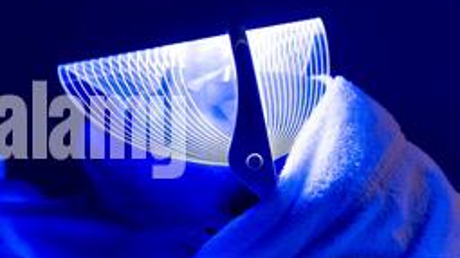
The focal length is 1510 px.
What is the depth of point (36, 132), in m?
1.430
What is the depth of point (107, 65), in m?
1.270
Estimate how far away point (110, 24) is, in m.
1.475
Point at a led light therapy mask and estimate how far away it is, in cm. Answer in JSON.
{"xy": [210, 98], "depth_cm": 127.3}
